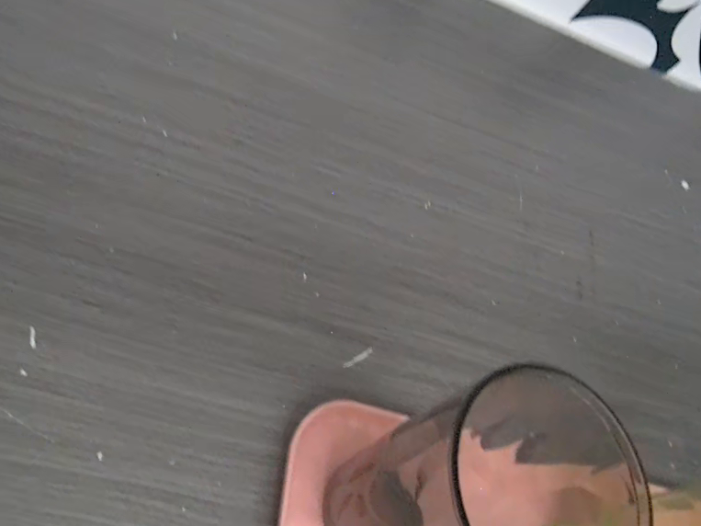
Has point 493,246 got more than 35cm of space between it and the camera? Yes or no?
Yes.

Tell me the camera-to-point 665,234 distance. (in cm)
54.7cm.

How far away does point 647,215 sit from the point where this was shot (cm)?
54.7cm.

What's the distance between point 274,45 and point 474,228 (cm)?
18.7cm.

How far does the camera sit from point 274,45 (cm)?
44.5cm.

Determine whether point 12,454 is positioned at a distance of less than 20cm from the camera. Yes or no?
No.

